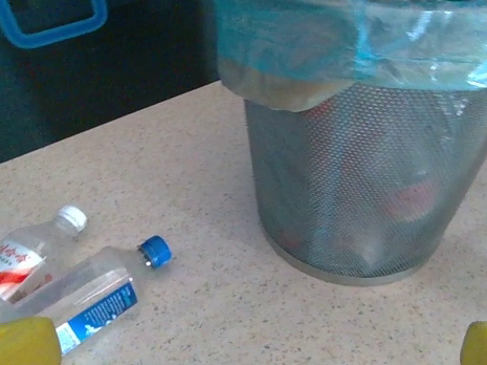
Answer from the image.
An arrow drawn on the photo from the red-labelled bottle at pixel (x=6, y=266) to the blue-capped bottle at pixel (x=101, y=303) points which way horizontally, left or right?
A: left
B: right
B
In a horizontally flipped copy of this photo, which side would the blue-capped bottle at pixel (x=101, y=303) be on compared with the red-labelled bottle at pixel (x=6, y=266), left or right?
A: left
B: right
A
